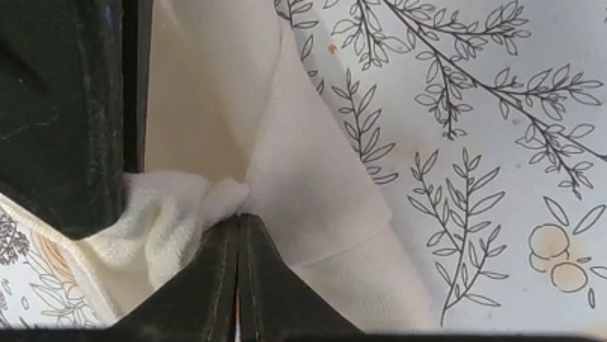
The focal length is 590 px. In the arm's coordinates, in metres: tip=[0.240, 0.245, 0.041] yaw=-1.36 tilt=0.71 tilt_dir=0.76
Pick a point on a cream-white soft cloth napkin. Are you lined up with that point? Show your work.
Cream-white soft cloth napkin: pixel (238, 113)
Where the gripper would land if lowered vertically: (280, 194)
Gap right in the image ≈ -0.006 m
Gap up in the image ≈ 0.027 m
Image right, in the arm's axes = (cos(yaw), sin(yaw)) = (cos(-1.36), sin(-1.36)) = (0.209, -0.978)
Image up, in the arm's axes = (-sin(yaw), cos(yaw)) = (0.978, 0.209)
Move = gap right × image right + gap up × image up = -0.006 × (0.209, -0.978) + 0.027 × (0.978, 0.209) = (0.025, 0.012) m
Goal = tip + move = (0.240, 0.245) + (0.025, 0.012) = (0.265, 0.257) m
Distance to move = √(0.025² + 0.012²) = 0.028 m
Lined up (within 0.02 m)? 0.028 ≥ 0.02, so no
